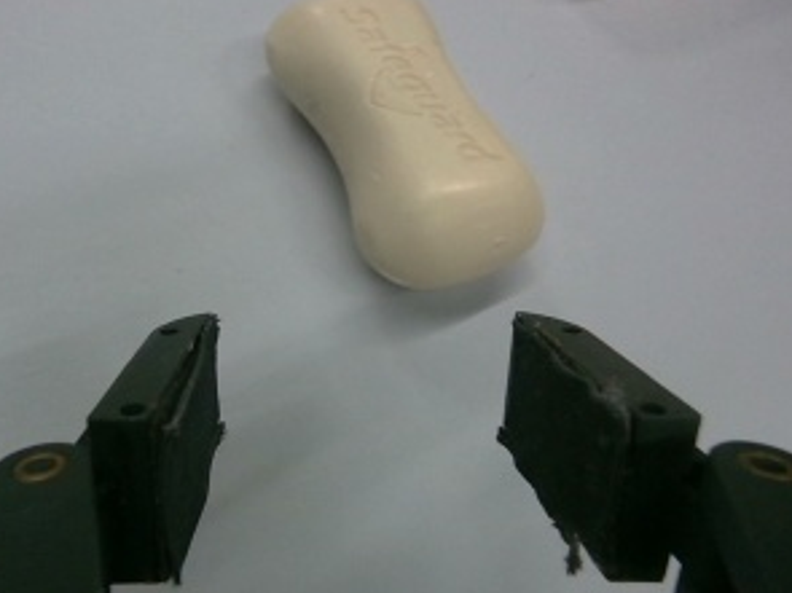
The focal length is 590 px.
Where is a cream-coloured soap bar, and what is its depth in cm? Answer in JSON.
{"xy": [444, 199], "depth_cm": 14.1}
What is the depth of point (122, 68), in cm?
17.1
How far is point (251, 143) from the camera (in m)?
0.169
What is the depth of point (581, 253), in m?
0.174
